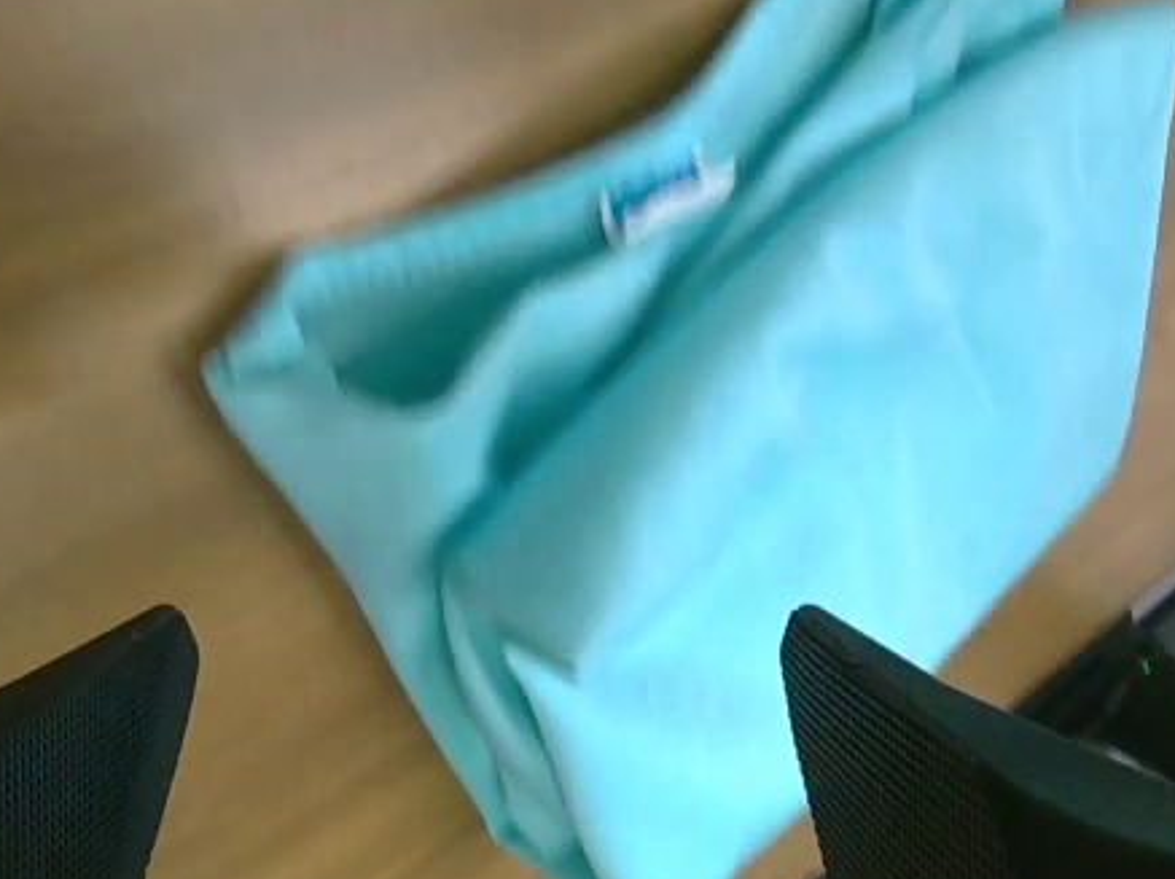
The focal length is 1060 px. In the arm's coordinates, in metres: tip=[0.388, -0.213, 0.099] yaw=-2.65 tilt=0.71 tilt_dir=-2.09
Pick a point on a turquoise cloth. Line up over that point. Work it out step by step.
Turquoise cloth: pixel (582, 452)
Where the gripper would land: (302, 471)
Offset right in the image ≈ 0.052 m
Offset up in the image ≈ -0.005 m
Image right, in the arm's axes = (cos(yaw), sin(yaw)) = (cos(-2.65), sin(-2.65)) = (-0.882, -0.472)
Image up, in the arm's axes = (-sin(yaw), cos(yaw)) = (0.472, -0.882)
Move = offset right * image right + offset up * image up = 0.052 * (-0.882, -0.472) + (-0.005) * (0.472, -0.882) = (-0.048, -0.020) m
Target = tip + move = (0.388, -0.213) + (-0.048, -0.020) = (0.340, -0.233) m
Distance to move = sqrt((-0.048)^2 + (-0.020)^2) = 0.052 m
Lined up before the move (within 0.02 m)? 0.052 >= 0.02, so no
